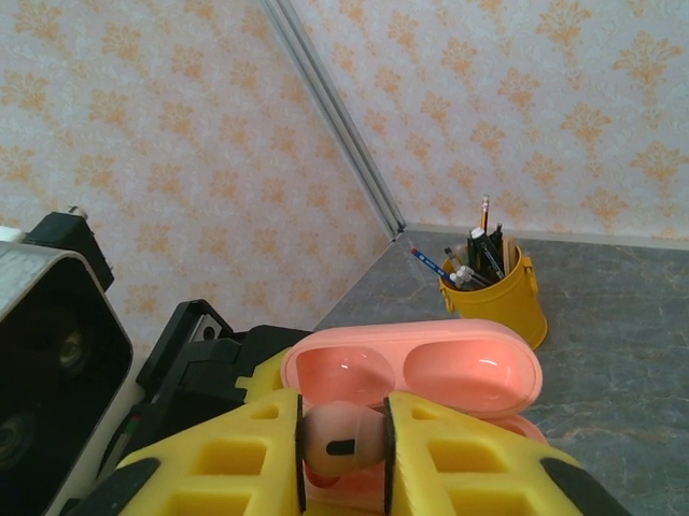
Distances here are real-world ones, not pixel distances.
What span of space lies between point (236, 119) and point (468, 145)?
1.271 ft

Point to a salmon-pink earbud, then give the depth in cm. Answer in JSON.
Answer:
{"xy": [343, 443], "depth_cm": 8.1}

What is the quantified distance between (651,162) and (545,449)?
22.13 inches

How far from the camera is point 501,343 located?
89mm

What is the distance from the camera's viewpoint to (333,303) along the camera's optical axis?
86.8 centimetres

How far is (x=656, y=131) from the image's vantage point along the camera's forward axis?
47.2 cm

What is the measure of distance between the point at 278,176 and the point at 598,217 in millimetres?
520

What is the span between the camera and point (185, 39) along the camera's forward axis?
649 millimetres

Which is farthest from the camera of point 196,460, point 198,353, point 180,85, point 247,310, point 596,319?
point 247,310

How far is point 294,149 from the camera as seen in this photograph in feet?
2.56

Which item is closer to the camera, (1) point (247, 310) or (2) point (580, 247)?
(2) point (580, 247)

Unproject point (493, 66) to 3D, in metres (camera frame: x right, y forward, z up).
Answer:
(0.191, 0.550, 0.248)

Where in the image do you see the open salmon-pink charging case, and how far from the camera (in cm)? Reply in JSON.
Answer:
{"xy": [415, 371], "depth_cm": 9.7}

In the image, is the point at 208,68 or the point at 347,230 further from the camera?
the point at 347,230

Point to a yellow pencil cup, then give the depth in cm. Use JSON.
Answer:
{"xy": [491, 289], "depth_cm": 44.2}

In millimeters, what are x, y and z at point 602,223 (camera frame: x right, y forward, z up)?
(361, 594, 45)

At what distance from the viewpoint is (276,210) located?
2.530ft

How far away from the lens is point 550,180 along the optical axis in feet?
1.99

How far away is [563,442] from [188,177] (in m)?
0.62

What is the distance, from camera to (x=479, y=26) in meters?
0.53
